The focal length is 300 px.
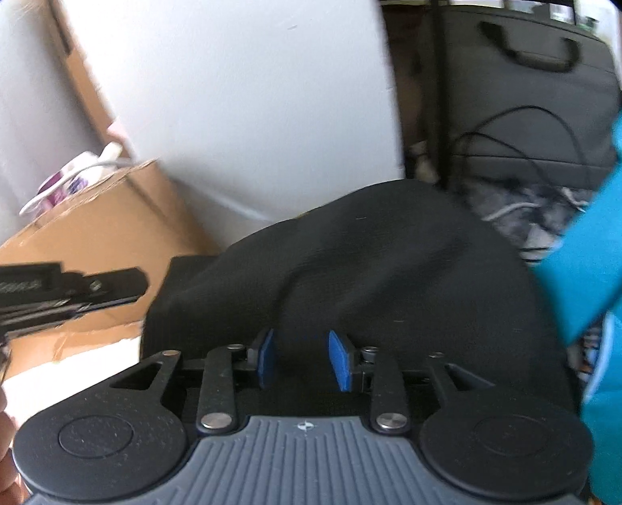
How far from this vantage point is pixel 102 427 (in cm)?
4.1

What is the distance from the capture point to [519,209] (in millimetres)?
359

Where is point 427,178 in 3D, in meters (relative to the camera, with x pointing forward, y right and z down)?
(0.450, 0.189, -0.121)

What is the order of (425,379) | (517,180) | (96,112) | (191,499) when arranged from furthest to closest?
(96,112) > (517,180) > (425,379) > (191,499)

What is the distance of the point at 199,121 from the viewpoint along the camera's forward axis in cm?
22.5

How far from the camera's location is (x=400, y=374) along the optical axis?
0.08m

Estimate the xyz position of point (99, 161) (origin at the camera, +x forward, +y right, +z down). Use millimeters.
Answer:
(285, -258, -114)

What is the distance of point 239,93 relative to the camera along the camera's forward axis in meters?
0.21

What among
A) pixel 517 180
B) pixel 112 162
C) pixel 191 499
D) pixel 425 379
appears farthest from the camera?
pixel 517 180

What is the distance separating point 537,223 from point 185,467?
0.46m

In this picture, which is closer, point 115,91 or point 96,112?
point 115,91

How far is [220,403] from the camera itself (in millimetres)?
60

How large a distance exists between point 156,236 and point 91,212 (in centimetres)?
7.2

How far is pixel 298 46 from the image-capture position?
0.20 m

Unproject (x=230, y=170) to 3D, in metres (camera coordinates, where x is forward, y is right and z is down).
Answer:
(0.258, -0.073, -0.075)

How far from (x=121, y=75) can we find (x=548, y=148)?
0.58m

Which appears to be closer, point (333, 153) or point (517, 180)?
point (333, 153)

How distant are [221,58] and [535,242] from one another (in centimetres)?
41.1

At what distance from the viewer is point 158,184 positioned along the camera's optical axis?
0.749ft

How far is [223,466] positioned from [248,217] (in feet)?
0.85

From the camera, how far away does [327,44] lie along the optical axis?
0.644 ft

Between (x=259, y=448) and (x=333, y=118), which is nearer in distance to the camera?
(x=259, y=448)
